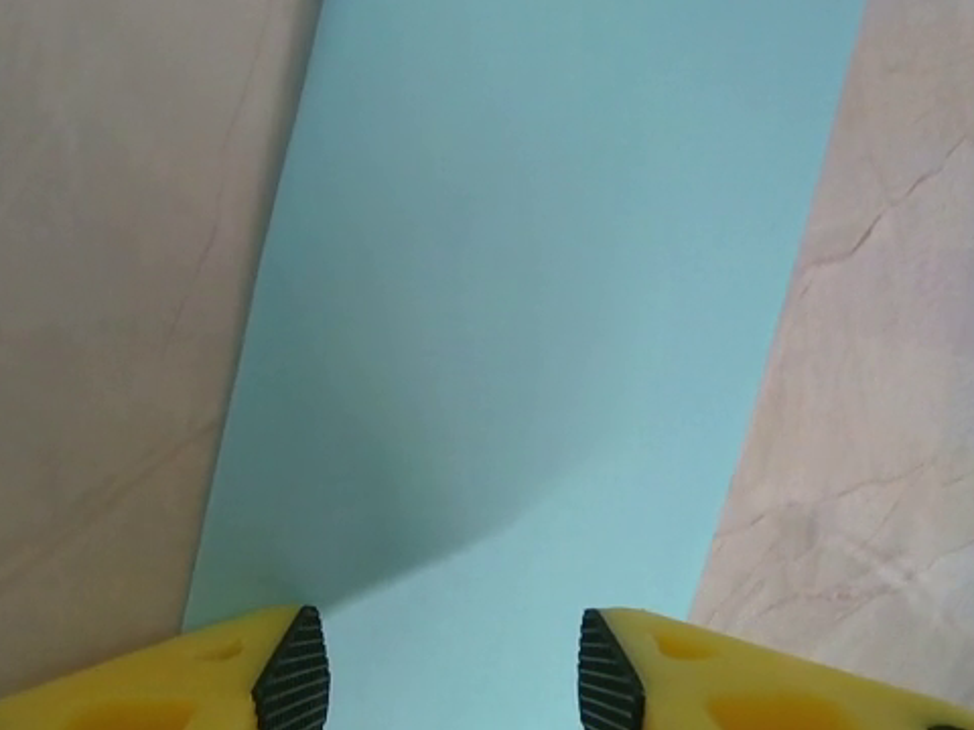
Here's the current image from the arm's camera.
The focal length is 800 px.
1. my fingertips and the turquoise paper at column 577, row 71, less than 6 in apart?
Yep.
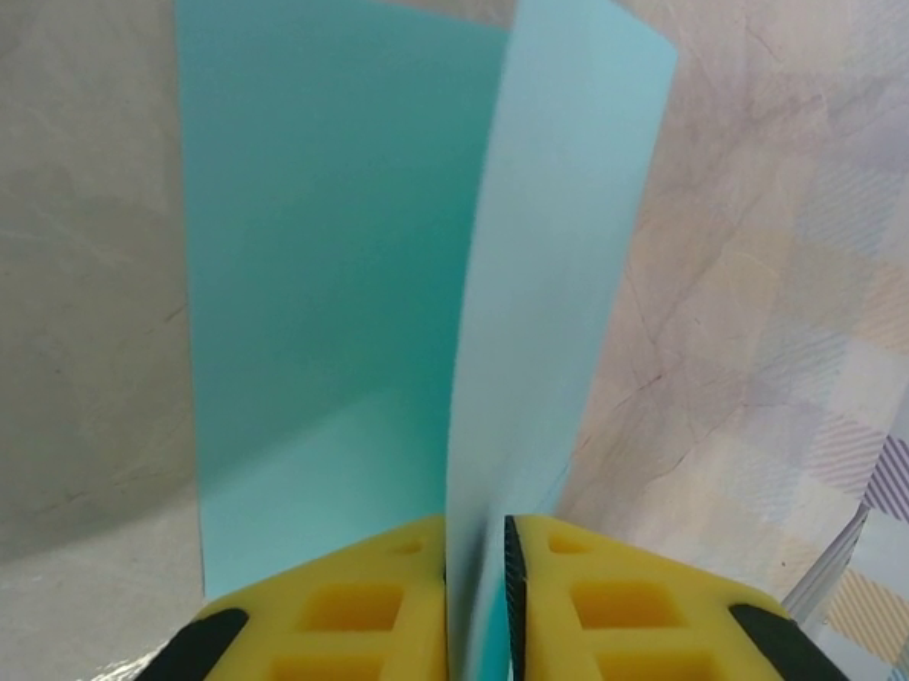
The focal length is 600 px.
2. my fingertips and the paper at column 588, row 71, less than 7.4 in apart?
Yep.
